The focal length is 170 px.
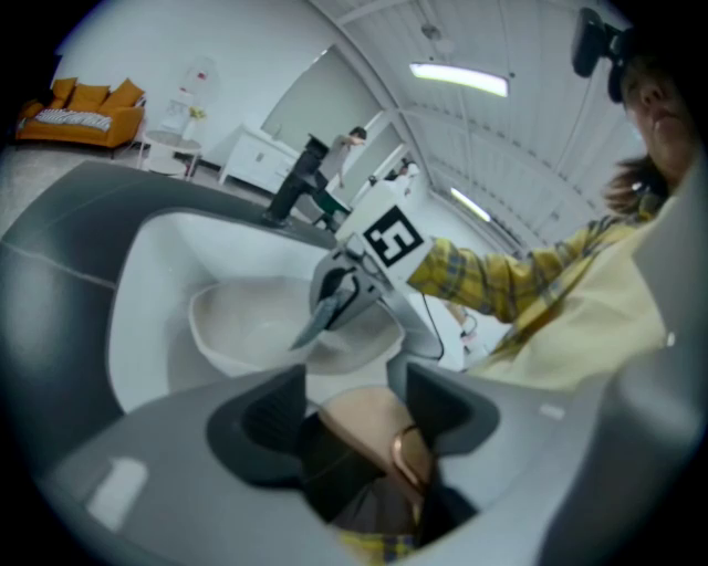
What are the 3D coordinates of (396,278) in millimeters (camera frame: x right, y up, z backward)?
(46, 6, -182)

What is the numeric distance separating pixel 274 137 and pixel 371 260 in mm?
2975

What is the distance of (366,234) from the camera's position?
18.6 cm

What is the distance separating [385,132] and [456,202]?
95.36 inches

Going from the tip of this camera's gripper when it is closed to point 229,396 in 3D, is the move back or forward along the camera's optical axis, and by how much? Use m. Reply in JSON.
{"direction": "back", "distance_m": 0.069}

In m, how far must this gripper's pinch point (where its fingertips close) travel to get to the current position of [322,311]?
0.120

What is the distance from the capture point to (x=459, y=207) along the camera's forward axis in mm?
3563

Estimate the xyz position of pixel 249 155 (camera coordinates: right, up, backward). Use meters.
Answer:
(-1.301, 1.580, -1.542)

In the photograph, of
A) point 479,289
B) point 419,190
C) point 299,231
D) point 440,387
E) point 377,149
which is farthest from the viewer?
point 419,190

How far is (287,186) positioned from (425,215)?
4604 mm

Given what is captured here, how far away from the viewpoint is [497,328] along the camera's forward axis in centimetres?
285.6

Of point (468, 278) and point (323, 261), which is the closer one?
point (323, 261)

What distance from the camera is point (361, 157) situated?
284.8 centimetres

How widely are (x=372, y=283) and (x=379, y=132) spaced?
3.731 m

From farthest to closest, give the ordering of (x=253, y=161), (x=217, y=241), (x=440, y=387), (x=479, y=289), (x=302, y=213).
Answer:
(x=253, y=161)
(x=302, y=213)
(x=479, y=289)
(x=217, y=241)
(x=440, y=387)

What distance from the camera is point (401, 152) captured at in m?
3.051

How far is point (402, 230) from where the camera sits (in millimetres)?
167

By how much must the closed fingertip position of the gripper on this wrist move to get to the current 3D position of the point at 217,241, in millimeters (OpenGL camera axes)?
(-241, 124, -120)

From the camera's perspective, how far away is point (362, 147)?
104.70 inches

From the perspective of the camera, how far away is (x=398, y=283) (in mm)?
183

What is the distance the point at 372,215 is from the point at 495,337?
159.53 inches

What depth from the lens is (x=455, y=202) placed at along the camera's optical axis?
3637 millimetres

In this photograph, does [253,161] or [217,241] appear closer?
[217,241]

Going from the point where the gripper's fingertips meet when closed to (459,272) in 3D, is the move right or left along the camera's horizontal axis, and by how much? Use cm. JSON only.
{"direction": "right", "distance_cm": 19.1}

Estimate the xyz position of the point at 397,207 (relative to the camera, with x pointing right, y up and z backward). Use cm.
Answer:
(4.5, 8.0, -16.3)

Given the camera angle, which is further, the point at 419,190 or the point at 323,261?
the point at 419,190

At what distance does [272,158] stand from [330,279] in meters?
2.431
